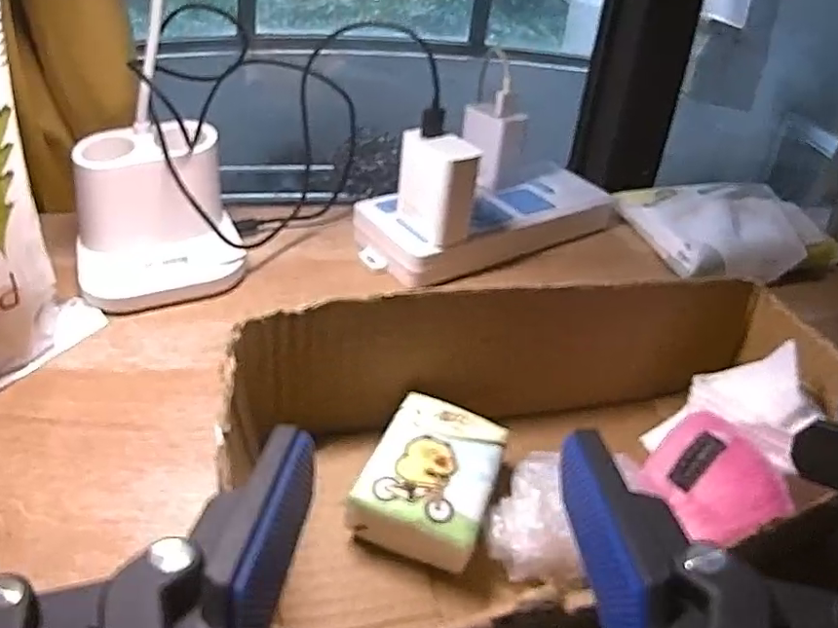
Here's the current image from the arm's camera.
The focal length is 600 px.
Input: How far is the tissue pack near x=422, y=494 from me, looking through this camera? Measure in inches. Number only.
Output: 7.8
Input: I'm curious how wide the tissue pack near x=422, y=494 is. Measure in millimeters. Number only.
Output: 45
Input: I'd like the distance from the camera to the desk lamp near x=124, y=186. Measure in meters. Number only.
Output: 0.300
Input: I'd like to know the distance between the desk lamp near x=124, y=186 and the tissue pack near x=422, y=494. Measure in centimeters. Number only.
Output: 23.6
